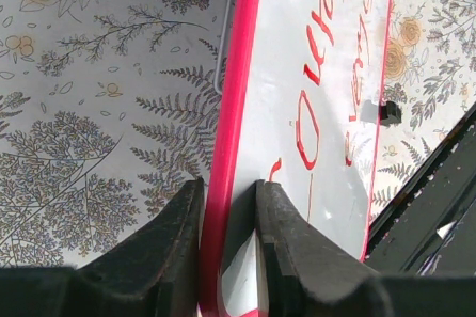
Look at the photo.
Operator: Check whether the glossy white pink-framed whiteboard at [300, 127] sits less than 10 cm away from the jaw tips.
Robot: yes
